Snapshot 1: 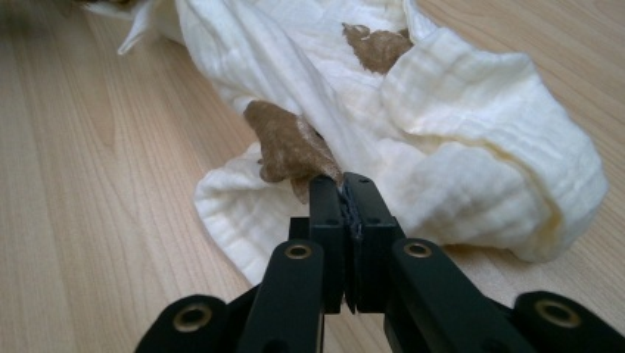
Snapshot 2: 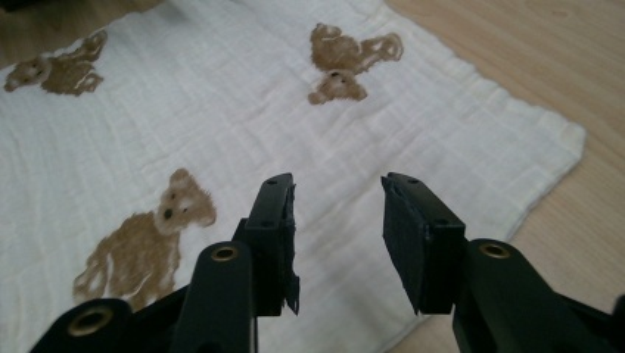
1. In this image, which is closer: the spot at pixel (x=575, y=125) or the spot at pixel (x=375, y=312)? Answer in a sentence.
Of the spot at pixel (x=575, y=125) and the spot at pixel (x=375, y=312), the lower depth value goes to the spot at pixel (x=375, y=312).
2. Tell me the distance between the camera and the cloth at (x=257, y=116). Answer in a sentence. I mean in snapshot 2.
The cloth at (x=257, y=116) lies at roughly 193 millimeters from the camera.
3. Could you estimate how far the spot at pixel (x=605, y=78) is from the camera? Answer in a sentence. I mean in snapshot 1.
Looking through the camera, the spot at pixel (x=605, y=78) is about 170 millimeters away.
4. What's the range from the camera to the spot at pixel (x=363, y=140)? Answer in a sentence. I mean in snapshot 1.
The distance between the camera and the spot at pixel (x=363, y=140) comes out to 154 millimeters.
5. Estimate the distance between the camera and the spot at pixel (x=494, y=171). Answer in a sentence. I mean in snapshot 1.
The spot at pixel (x=494, y=171) sits 92 millimeters from the camera.
